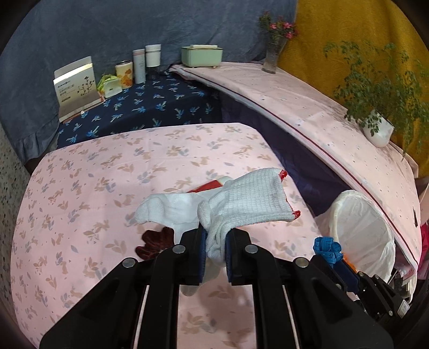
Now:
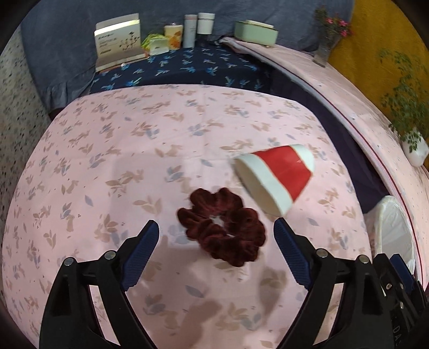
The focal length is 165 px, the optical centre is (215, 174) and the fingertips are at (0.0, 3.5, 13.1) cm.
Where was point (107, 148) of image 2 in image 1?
[79, 204]
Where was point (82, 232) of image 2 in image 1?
[74, 273]
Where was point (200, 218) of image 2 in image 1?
[150, 252]
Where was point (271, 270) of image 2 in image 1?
[218, 285]
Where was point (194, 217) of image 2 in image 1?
[146, 252]
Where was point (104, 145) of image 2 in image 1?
[76, 201]
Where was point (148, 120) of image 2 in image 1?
[106, 175]
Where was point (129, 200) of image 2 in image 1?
[102, 245]
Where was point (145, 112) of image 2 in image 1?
[103, 166]
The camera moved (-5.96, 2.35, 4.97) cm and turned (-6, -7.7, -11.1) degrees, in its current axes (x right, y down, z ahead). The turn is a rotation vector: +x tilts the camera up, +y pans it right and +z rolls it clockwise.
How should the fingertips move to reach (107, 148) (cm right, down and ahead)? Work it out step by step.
In image 1: (79, 204)
Lens distortion: too large to triangulate
Depth by eye ≈ 21.2 cm
Right of the camera ≈ -16.4 cm
Down from the camera ≈ -3.9 cm
Offset = (right, down, depth) - fingertips = (-16.4, -3.9, 21.2) - (0.0, 3.5, 13.1) = (-16.4, -7.4, 8.1) cm
Would closing now pinch that exact spot? no
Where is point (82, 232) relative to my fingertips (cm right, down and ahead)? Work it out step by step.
In image 1: (74, 273)
Lens distortion: too large to triangulate
Depth by eye ≈ 14.2 cm
Right of the camera ≈ -16.0 cm
Down from the camera ≈ 7.1 cm
Offset = (right, down, depth) - fingertips = (-16.0, 7.1, 14.2) - (0.0, 3.5, 13.1) = (-16.0, 3.6, 1.1) cm
Would closing now pinch that exact spot? no
